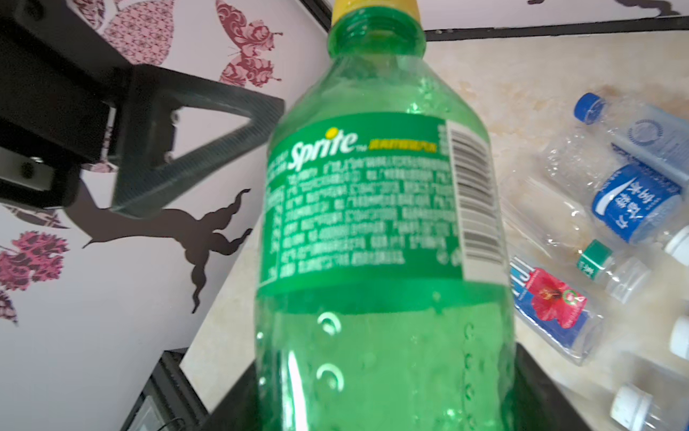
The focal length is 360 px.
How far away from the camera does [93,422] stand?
76.1cm

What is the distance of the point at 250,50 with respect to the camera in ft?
2.394

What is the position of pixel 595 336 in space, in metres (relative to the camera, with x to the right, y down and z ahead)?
(0.248, 0.110, 0.342)

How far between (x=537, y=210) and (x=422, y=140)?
408 millimetres

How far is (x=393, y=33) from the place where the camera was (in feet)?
0.327

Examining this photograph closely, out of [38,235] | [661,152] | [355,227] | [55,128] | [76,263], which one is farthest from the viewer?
[76,263]

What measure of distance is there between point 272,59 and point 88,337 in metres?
0.576

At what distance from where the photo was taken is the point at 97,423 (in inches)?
30.21

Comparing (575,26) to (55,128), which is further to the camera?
(575,26)

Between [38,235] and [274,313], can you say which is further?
[38,235]

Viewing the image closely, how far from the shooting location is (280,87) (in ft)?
2.597

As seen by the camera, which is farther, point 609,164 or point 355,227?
point 609,164

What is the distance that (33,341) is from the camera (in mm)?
664

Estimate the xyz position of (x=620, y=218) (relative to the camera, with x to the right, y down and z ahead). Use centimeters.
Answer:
(26.1, 0.4, 31.0)

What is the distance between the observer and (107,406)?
2.518 ft

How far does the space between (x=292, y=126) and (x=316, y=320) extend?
0.039 m

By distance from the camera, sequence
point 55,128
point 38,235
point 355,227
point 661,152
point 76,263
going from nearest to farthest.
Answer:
point 355,227, point 55,128, point 661,152, point 38,235, point 76,263

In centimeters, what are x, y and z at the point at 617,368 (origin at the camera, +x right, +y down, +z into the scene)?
(25.5, 13.2, 32.5)

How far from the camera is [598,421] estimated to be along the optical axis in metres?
0.325

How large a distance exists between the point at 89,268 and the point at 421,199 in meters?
0.753

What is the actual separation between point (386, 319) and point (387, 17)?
7.9cm

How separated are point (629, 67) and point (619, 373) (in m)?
0.336

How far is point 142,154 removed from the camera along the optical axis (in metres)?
0.167
